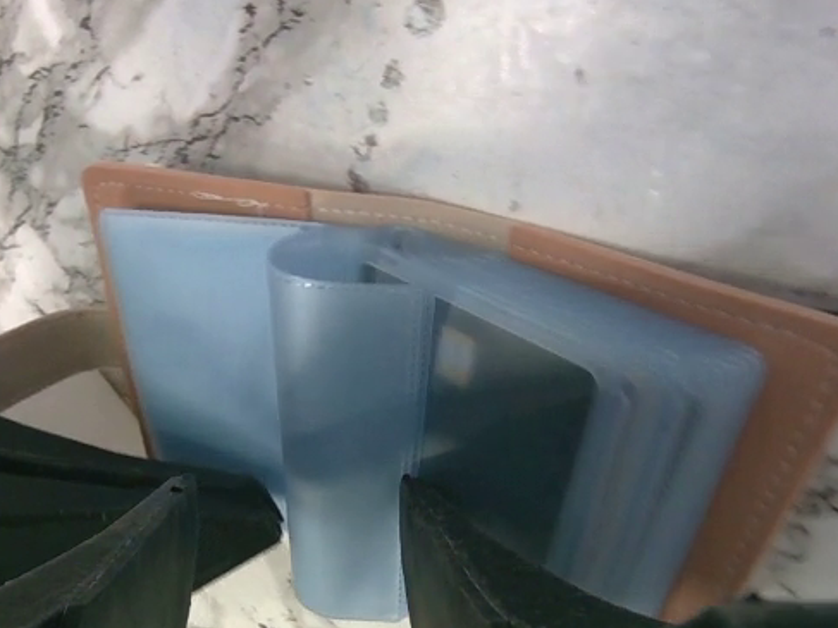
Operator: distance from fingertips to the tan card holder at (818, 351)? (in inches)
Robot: ~3.8 inches
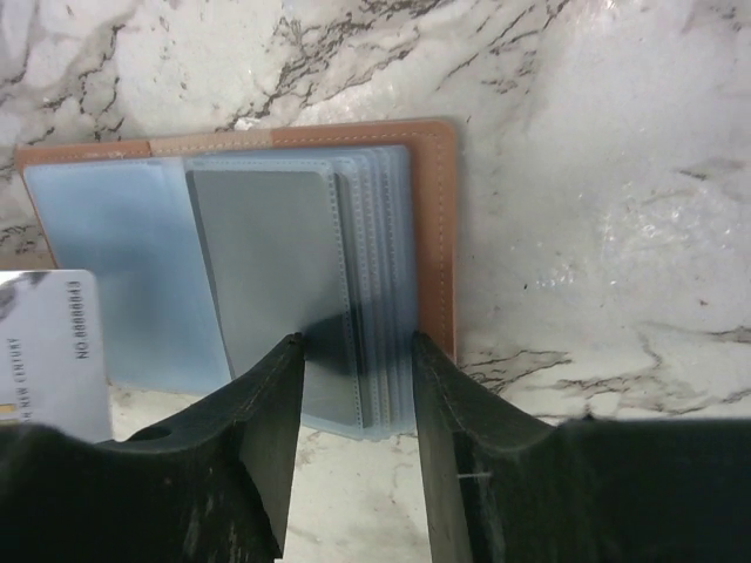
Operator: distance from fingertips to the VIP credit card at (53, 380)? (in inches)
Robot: ~3.7 inches
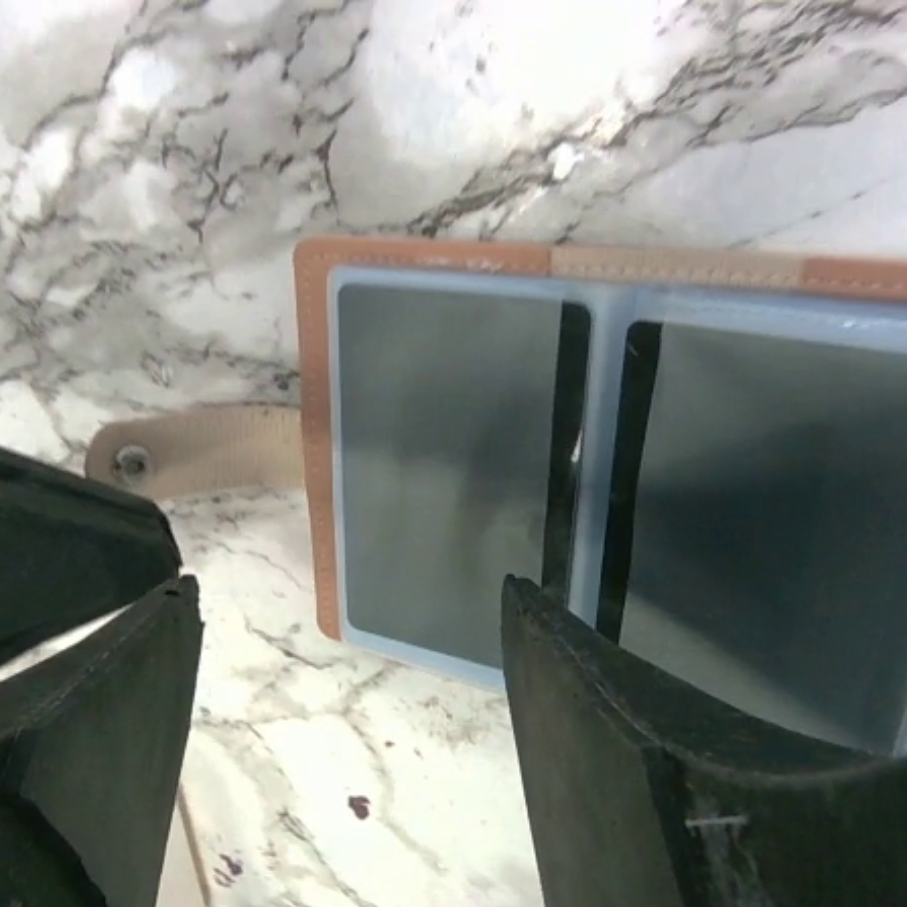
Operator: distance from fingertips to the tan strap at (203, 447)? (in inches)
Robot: ~2.9 inches
